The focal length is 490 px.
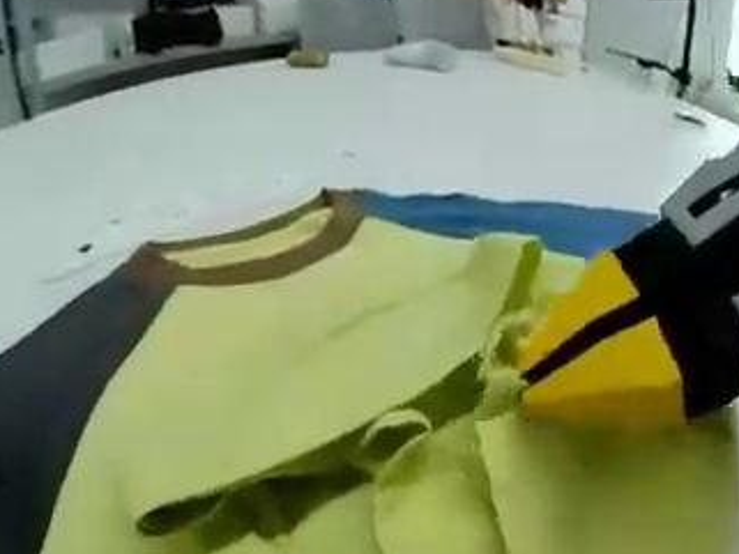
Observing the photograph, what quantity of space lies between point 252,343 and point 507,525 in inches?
4.82

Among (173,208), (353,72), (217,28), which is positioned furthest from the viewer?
(217,28)

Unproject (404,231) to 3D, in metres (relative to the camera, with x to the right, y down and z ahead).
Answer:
(0.020, -0.027, 0.287)

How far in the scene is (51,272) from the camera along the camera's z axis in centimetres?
25.0

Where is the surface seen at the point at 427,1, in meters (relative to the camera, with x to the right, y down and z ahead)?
(0.184, -0.782, 1.216)

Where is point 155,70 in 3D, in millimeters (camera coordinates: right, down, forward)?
(-964, -1038, 2041)

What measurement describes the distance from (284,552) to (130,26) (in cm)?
204.2

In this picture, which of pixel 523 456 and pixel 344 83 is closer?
pixel 523 456

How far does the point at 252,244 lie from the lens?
10.56 inches

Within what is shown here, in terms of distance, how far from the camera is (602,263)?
141 millimetres

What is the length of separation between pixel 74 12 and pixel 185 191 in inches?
89.69

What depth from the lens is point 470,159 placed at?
430mm

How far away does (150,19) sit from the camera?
162.9 cm

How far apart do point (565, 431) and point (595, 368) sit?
0.029m

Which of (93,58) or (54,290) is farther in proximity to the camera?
(93,58)

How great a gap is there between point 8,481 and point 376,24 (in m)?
2.301

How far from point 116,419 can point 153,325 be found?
58mm

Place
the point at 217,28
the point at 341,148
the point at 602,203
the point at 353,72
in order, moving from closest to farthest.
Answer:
the point at 602,203
the point at 341,148
the point at 353,72
the point at 217,28

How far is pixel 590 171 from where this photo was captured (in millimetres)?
451

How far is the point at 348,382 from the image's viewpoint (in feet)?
0.506

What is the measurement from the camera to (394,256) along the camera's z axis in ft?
0.853

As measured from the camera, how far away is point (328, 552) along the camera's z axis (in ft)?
0.398
